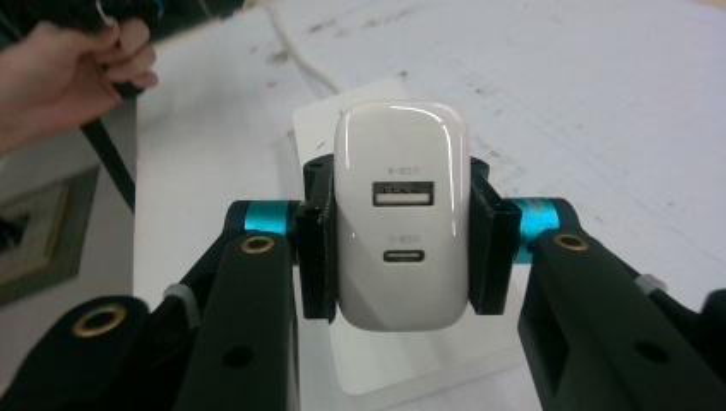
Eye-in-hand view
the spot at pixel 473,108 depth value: 292 mm
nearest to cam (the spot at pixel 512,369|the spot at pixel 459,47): the spot at pixel 512,369
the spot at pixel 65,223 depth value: 1589 mm
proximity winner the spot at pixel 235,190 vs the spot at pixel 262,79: the spot at pixel 235,190
